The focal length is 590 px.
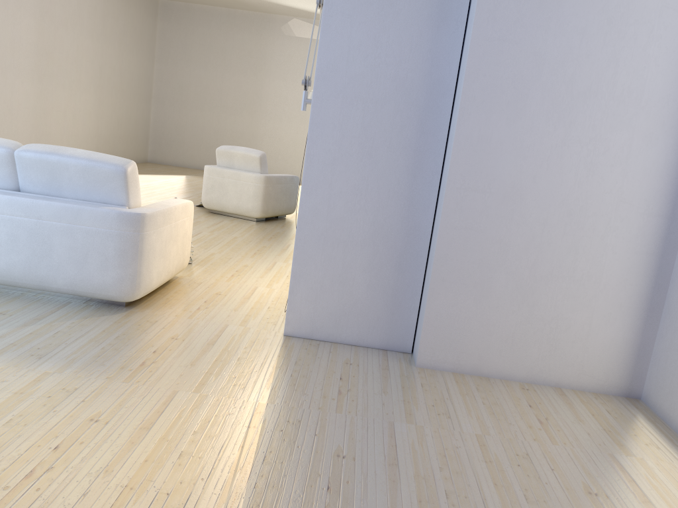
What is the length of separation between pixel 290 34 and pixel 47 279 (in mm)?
10861

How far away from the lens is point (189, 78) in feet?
43.3

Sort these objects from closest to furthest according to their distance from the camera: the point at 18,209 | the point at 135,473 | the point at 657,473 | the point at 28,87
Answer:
the point at 135,473 → the point at 657,473 → the point at 18,209 → the point at 28,87

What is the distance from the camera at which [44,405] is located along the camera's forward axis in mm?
2174

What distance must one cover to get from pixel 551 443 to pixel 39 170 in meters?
2.94

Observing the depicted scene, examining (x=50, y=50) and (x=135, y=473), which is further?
(x=50, y=50)

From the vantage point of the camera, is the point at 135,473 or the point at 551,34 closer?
the point at 135,473

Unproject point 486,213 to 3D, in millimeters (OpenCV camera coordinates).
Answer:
(729, -197, 2893)

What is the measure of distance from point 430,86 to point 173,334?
183cm

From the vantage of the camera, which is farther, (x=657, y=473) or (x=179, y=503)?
(x=657, y=473)

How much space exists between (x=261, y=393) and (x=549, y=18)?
84.2 inches

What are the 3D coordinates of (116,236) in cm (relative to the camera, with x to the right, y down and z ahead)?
(-121, -10, 320)

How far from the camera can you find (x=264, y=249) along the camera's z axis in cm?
555

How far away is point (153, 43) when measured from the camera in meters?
12.9

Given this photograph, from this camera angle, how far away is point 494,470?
2143 mm

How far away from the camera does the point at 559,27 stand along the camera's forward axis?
272 cm

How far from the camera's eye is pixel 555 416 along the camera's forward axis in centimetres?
268

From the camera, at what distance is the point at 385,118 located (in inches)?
119

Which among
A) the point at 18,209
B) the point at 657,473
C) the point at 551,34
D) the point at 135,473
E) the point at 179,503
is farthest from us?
the point at 18,209

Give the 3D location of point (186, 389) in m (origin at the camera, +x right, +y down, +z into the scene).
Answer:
(-0.64, 0.57, 2.46)

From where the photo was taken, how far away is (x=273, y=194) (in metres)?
7.11

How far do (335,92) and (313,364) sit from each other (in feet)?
4.54

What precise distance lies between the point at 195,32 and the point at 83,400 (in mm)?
12252
